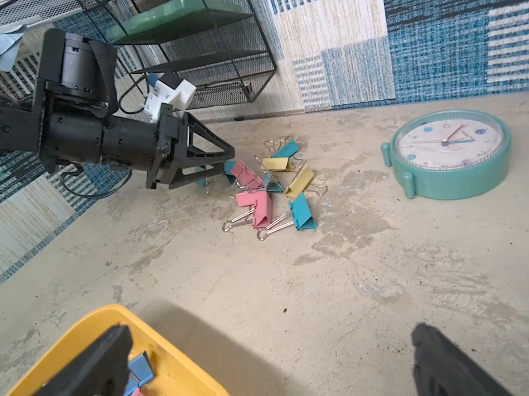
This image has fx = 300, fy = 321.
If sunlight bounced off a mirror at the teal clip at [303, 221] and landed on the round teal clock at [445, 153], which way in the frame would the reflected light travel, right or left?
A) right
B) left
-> A
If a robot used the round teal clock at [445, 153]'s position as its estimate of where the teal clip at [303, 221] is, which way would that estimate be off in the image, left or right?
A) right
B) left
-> A
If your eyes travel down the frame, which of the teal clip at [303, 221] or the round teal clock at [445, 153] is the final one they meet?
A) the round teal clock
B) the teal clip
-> B
